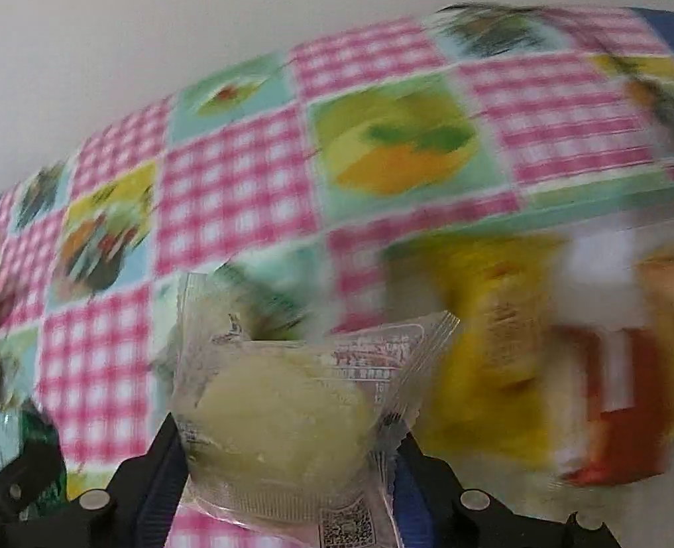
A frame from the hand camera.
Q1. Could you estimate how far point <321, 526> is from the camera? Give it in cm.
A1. Roughly 10.4 cm from the viewpoint.

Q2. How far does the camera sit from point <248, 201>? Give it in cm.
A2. Roughly 27.0 cm.

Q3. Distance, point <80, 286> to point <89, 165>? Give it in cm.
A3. About 15.0 cm.

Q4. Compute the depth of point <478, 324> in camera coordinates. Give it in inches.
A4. Looks like 5.9 in.

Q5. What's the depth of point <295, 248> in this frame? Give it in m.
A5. Point <295, 248> sits about 0.245 m away.

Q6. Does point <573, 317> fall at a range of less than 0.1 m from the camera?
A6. No.

